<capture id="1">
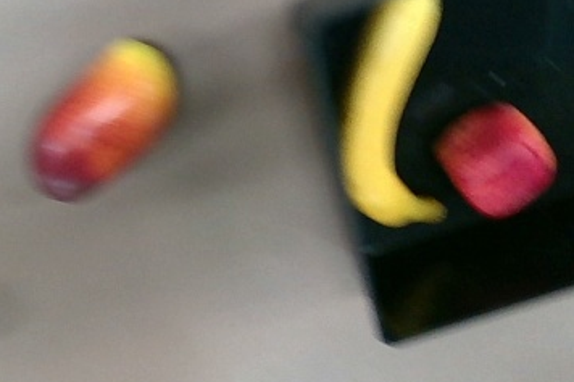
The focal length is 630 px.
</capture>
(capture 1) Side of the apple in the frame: right.
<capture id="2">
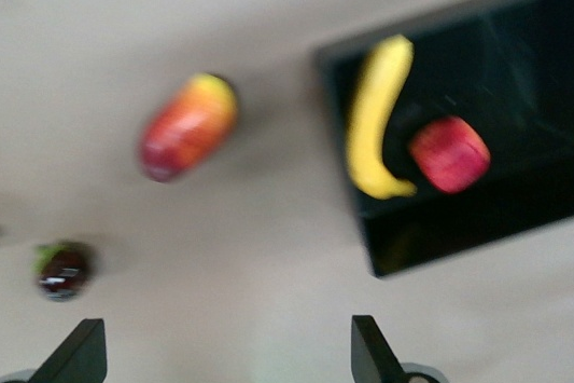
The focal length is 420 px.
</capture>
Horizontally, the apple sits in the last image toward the right.
